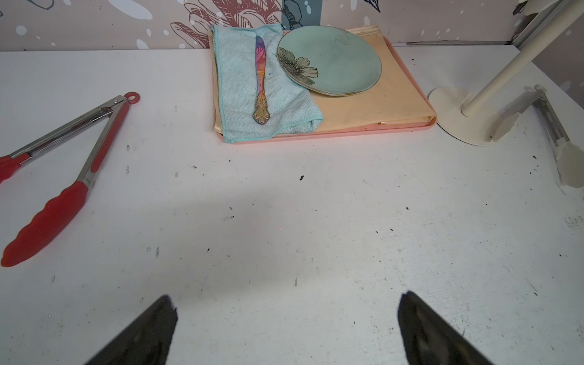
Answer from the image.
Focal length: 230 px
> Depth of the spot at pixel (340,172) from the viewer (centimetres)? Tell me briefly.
From where the picture was taken, the spot at pixel (340,172) is about 34.1 centimetres away.
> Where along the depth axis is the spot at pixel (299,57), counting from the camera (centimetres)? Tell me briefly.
In this image, the depth of the spot at pixel (299,57) is roughly 43.9 centimetres.
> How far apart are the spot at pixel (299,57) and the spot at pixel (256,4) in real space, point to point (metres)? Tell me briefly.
Between the spot at pixel (299,57) and the spot at pixel (256,4), the distance is 0.132 metres.
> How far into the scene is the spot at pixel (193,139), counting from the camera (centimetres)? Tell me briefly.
The estimated depth of the spot at pixel (193,139) from the camera is 33.2 centimetres.
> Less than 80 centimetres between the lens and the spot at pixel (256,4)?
Yes
